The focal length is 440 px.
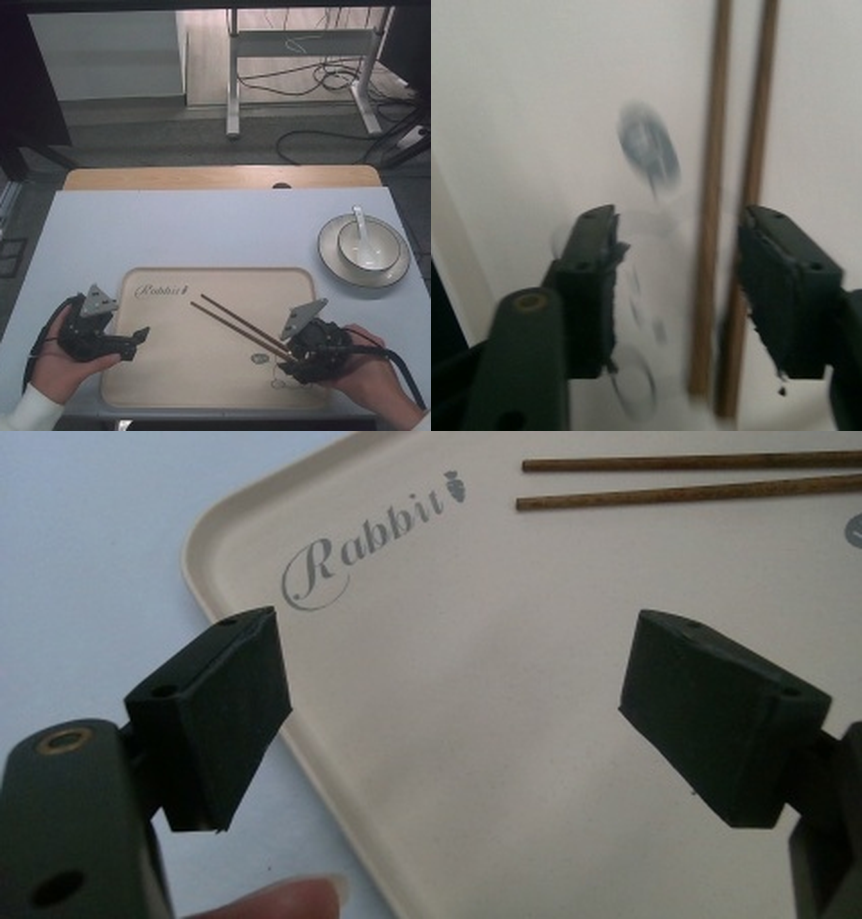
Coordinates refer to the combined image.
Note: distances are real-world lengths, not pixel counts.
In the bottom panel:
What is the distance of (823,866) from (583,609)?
0.459ft

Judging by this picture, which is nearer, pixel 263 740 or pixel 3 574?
pixel 263 740

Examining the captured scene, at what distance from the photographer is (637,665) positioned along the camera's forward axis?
97mm

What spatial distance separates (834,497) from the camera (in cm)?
21.0

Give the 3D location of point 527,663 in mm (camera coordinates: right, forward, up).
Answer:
(39, 179, 5)

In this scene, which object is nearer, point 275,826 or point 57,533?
point 275,826

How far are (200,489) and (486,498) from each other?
0.138 metres

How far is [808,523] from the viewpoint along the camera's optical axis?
0.671 feet

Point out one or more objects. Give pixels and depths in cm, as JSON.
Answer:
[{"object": "chopsticks", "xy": [693, 493], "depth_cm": 20.9}]

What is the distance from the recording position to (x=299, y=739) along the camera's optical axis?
16.4cm

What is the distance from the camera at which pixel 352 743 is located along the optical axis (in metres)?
0.166

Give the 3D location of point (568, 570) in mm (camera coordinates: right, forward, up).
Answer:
(61, 195, 47)

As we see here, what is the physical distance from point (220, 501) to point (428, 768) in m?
0.148

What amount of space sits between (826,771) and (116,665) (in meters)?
0.218

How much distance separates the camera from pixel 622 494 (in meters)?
0.209

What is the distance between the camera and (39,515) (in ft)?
0.670

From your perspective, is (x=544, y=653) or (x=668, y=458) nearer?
(x=544, y=653)

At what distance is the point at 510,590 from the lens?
0.191m
